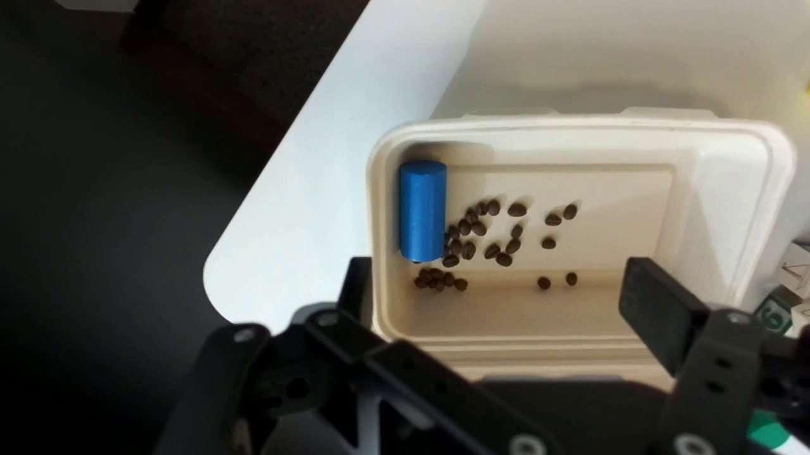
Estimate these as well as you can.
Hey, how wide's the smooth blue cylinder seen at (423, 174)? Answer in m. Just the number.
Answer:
0.029
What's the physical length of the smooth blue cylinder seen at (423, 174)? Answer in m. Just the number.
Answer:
0.064
